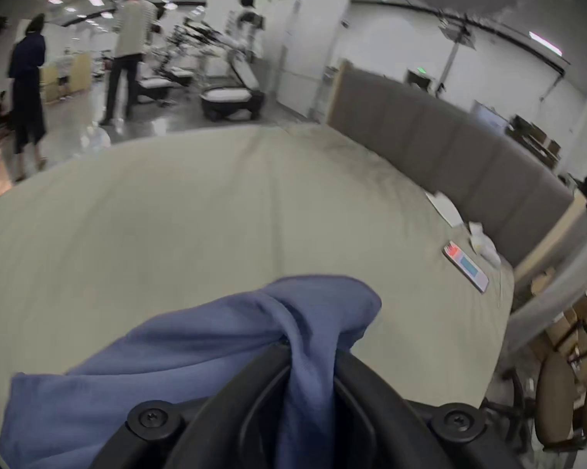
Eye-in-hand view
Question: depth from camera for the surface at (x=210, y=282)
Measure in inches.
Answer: 12.6 in.

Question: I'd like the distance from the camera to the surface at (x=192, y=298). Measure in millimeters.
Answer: 293 mm.

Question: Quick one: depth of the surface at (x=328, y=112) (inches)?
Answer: 41.0 in.

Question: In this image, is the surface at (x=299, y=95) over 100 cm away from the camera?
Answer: Yes.

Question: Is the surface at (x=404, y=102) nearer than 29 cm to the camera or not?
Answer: No.

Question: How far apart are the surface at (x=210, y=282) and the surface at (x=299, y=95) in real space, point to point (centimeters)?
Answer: 294.7 cm.

